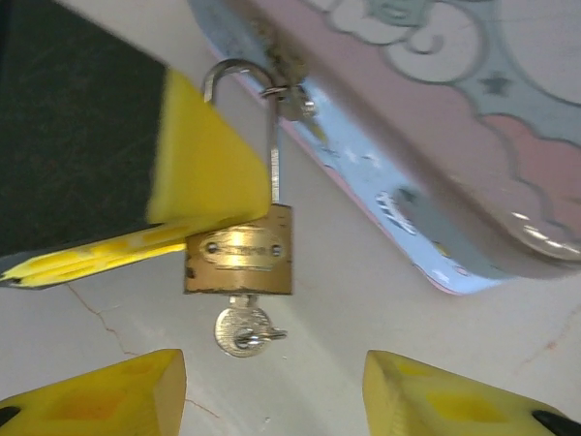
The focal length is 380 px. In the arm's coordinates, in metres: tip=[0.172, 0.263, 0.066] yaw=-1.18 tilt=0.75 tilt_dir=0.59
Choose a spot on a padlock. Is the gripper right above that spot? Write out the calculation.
Padlock: at (238, 257)
Spot straight below the gripper: (299, 357)
Offset right in the picture: about -0.008 m
Offset up in the picture: about 0.027 m
Picture right, in the arm's axes = (cos(yaw), sin(yaw)) = (cos(-1.18), sin(-1.18)) = (0.381, -0.925)
Picture up, in the arm's axes = (-sin(yaw), cos(yaw)) = (0.925, 0.381)
Move = offset right * picture right + offset up * picture up = -0.008 * (0.381, -0.925) + 0.027 * (0.925, 0.381) = (0.022, 0.018) m
Goal = tip + move = (0.172, 0.263) + (0.022, 0.018) = (0.194, 0.281) m
Distance to move = sqrt(0.022^2 + 0.018^2) = 0.028 m
Lined up (within 0.02 m)? 0.028 >= 0.02, so no
